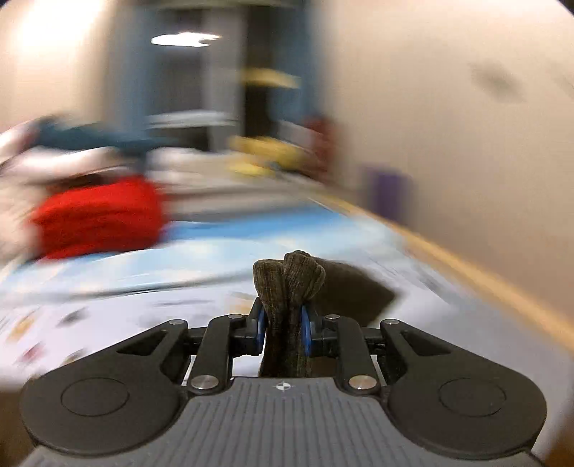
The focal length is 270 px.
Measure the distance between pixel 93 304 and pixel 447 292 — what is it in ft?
2.880

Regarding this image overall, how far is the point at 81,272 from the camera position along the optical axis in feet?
2.307

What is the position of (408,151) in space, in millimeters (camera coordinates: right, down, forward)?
(625, -455, 1219)

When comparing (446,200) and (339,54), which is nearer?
(446,200)

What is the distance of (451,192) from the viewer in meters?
1.028

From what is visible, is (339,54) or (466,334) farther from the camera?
(339,54)

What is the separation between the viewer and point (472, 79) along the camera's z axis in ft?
2.456

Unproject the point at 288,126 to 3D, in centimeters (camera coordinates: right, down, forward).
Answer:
(2.6, -88.3, 194.7)

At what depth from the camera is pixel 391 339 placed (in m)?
0.077

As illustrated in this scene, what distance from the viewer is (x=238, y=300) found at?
598mm

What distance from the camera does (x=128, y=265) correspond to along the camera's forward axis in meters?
0.764

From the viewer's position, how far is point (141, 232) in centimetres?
85.7

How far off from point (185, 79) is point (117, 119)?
0.790 m

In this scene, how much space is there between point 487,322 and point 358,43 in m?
1.590

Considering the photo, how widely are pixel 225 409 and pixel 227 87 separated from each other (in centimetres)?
246.8

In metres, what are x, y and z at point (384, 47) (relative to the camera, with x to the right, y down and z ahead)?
(0.539, -1.057, 1.118)

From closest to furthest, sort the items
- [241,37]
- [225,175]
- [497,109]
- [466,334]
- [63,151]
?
[466,334]
[497,109]
[63,151]
[225,175]
[241,37]

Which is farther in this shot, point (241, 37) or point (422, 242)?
point (241, 37)

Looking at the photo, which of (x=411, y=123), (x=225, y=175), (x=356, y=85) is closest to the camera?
(x=411, y=123)

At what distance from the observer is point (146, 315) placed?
0.527 metres

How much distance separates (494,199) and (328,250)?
0.715 metres

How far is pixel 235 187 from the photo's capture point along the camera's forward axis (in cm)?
141.5

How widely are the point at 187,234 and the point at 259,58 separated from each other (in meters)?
1.914
